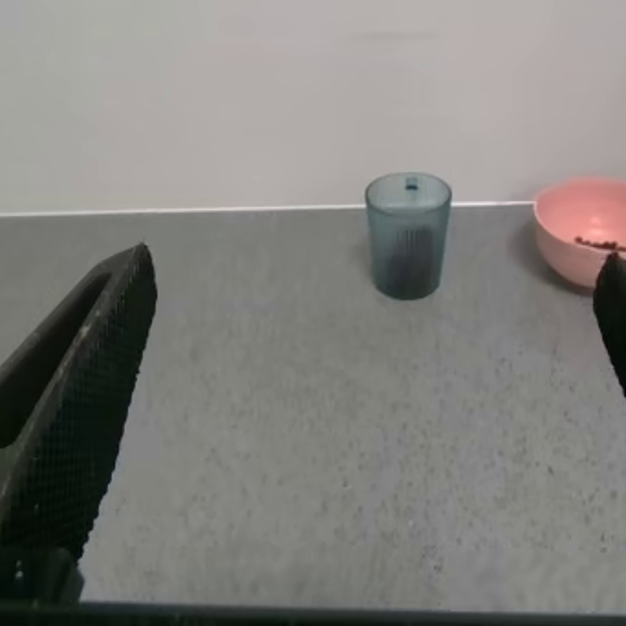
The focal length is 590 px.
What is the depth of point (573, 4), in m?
0.62
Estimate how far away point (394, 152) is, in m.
0.73
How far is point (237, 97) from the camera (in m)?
0.71
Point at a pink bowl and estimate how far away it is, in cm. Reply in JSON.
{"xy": [612, 229], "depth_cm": 64.1}
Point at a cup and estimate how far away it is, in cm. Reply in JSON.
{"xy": [407, 235], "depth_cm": 57.1}
